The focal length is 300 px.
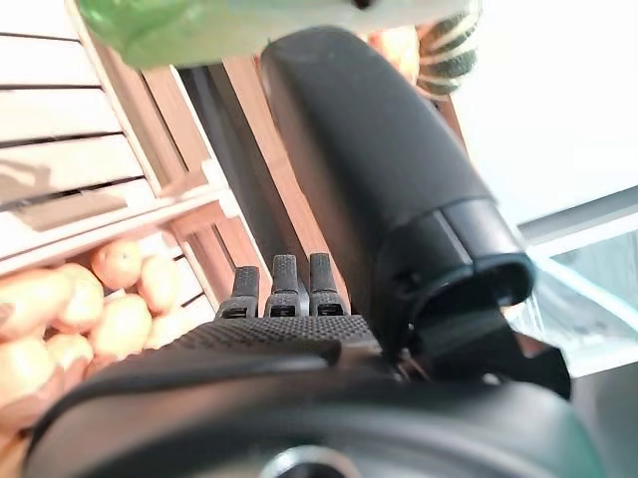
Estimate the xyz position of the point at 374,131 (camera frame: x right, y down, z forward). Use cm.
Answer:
(1.3, -2.1, 6.4)

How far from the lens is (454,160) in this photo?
2.36 inches

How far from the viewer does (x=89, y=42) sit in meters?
0.442

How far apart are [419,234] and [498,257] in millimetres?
14

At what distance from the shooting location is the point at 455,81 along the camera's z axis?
47.7 cm

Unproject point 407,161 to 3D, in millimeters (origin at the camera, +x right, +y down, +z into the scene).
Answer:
(19, -14, 60)

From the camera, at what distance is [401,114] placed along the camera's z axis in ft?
0.216

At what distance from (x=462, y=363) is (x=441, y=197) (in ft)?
0.106

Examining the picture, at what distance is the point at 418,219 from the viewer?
55mm

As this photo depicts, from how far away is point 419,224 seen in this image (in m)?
0.054

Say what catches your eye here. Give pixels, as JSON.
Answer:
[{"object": "potatoes", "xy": [60, 318]}]

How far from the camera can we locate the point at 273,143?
40.4 cm

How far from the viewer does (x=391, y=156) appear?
61 millimetres
